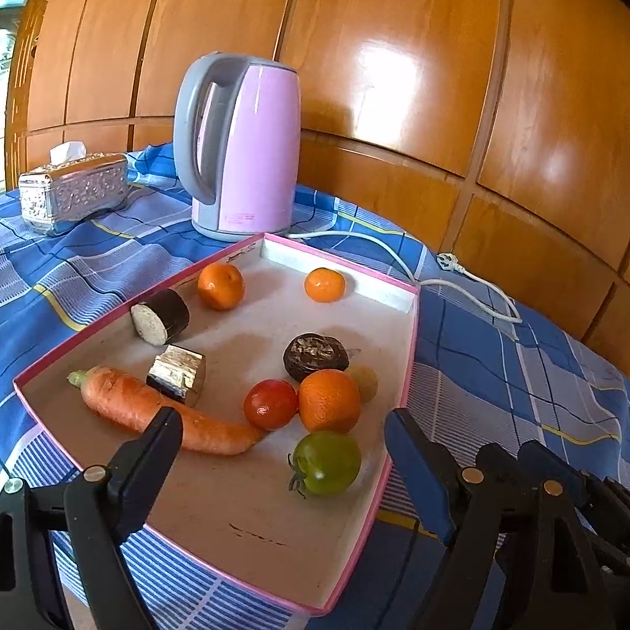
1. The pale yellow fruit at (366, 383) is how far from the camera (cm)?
18.8 cm
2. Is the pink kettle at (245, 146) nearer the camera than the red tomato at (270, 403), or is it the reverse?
the red tomato
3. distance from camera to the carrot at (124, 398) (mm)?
137 mm
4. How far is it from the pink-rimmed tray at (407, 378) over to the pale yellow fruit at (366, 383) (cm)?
2.8 cm
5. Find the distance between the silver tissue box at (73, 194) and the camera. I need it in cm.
35.2 cm
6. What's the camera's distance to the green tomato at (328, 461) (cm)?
13.2 cm
